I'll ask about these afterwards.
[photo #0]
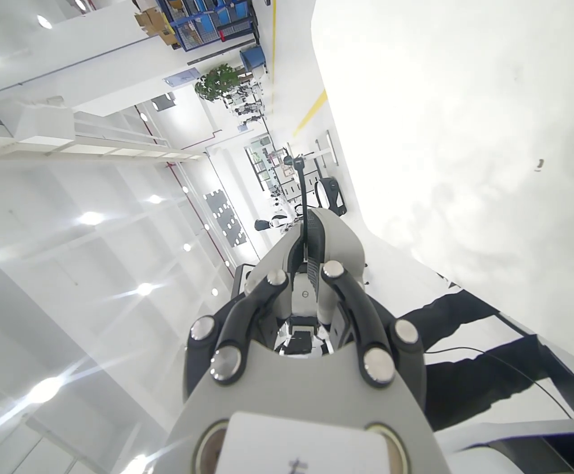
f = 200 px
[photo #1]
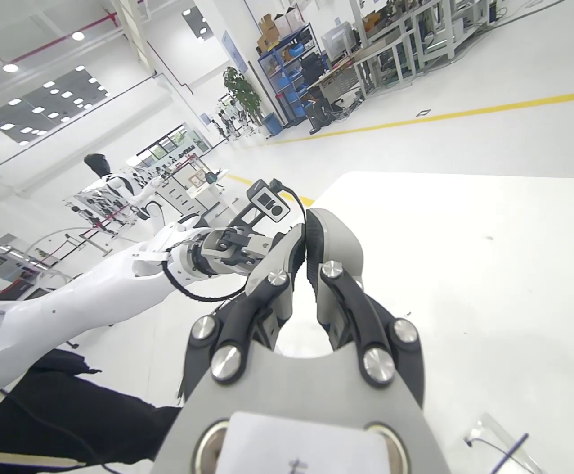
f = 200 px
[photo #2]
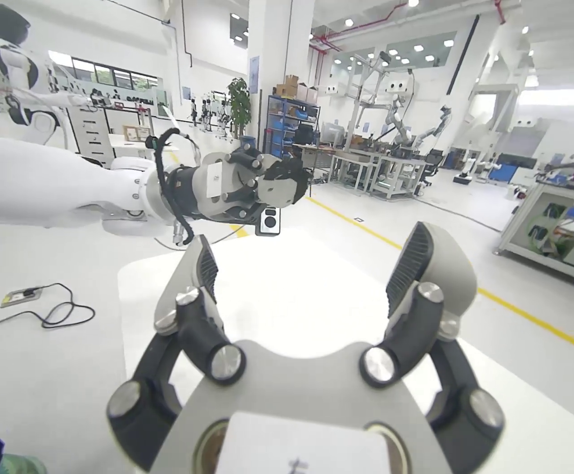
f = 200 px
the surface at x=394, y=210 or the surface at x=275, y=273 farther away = The surface at x=394, y=210.
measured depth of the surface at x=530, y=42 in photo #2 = 3.19 metres.
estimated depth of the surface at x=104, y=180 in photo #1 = 2.36 metres.
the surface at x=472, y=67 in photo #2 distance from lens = 3.83 metres.
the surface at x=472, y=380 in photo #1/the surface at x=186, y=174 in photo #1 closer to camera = The surface at x=472, y=380 in photo #1.
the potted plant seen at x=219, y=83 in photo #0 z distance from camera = 4.46 metres.
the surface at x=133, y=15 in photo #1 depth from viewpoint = 4.03 metres.
